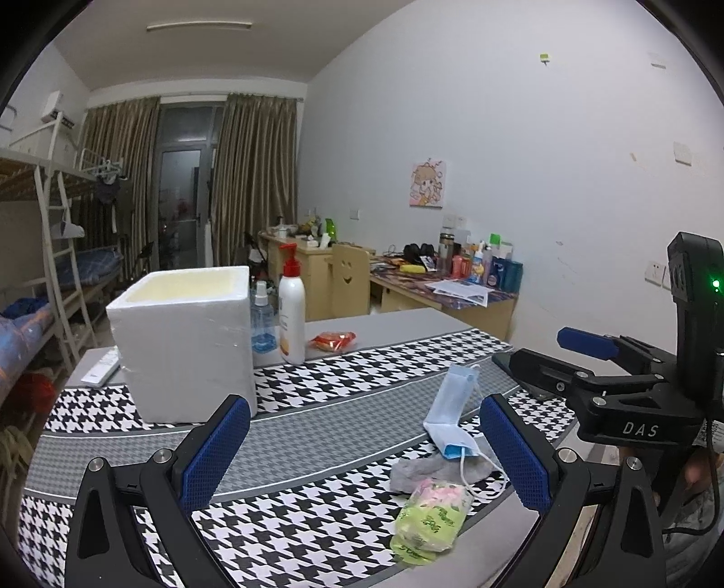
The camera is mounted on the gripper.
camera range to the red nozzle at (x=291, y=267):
418 mm
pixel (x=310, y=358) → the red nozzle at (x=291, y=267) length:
165 mm
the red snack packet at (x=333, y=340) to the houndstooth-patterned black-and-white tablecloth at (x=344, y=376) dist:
91 mm
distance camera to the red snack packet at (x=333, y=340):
511 mm
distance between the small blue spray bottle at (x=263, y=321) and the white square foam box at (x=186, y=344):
218 mm
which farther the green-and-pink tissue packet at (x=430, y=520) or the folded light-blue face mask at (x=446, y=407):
the folded light-blue face mask
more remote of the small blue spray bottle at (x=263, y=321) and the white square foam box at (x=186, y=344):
the small blue spray bottle
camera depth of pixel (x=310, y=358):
482 mm
